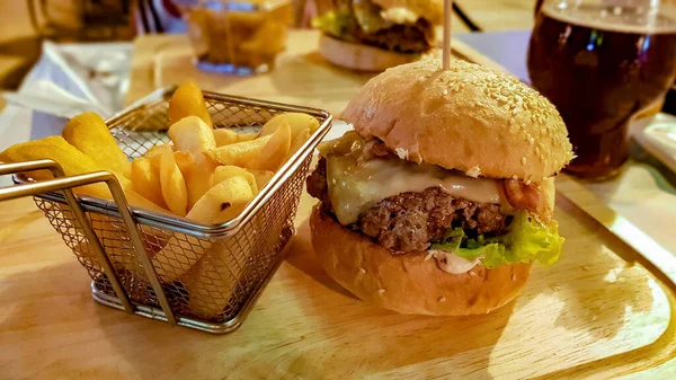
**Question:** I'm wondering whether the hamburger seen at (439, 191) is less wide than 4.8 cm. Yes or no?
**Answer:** no

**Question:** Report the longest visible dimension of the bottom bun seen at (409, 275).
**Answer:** around 9.6 cm

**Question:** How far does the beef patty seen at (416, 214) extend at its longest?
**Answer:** around 9.6 cm

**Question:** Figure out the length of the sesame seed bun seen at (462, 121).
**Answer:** around 10.3 cm

